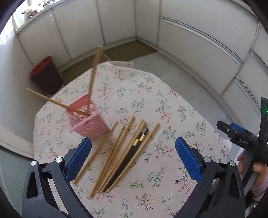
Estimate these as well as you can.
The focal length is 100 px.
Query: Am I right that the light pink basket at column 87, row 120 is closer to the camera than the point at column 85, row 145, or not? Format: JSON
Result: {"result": false}
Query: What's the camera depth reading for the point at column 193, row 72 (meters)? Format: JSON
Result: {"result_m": 0.715}
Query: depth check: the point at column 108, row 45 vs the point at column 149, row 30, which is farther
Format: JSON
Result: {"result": "point at column 108, row 45"}
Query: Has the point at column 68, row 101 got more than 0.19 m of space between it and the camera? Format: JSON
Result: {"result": true}
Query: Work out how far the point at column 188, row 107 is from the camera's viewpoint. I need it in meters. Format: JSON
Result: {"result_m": 0.316}
